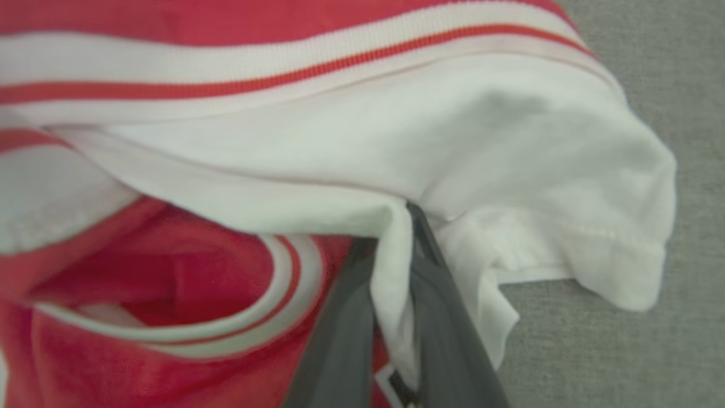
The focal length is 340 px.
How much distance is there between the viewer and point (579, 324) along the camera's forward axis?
9.4cm

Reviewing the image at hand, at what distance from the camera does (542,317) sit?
0.315 feet

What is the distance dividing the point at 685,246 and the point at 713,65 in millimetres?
69

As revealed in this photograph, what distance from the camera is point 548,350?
0.094 m

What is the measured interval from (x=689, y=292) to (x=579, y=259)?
3.7cm

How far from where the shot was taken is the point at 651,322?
92 millimetres

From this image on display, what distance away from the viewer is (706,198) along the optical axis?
0.097 m

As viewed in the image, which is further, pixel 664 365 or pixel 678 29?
pixel 678 29

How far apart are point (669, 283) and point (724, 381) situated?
0.099ft

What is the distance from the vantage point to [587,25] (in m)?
0.116

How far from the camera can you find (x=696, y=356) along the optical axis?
0.291 feet

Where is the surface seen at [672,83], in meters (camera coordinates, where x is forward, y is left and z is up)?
(0.107, -0.107, 0.042)

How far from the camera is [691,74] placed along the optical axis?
0.107 metres

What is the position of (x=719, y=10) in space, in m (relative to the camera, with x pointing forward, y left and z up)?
(0.113, -0.136, 0.074)

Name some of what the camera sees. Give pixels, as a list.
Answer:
- red jersey T-shirt [214, 17]
- striped collar [284, 302]

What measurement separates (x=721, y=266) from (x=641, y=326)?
3.2cm
